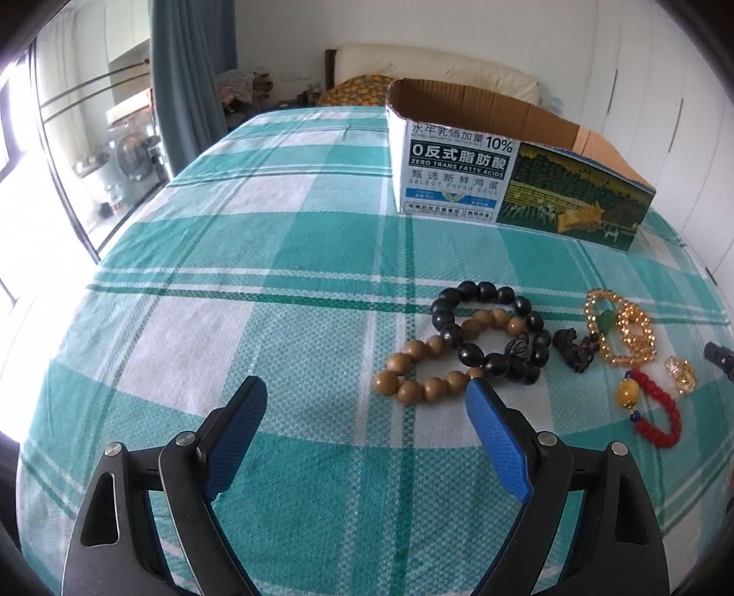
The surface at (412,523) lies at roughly 0.09 m from the camera.
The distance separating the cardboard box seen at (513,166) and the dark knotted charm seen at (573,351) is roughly 0.14 m.
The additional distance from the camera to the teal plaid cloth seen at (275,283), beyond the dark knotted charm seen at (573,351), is 0.04 m.
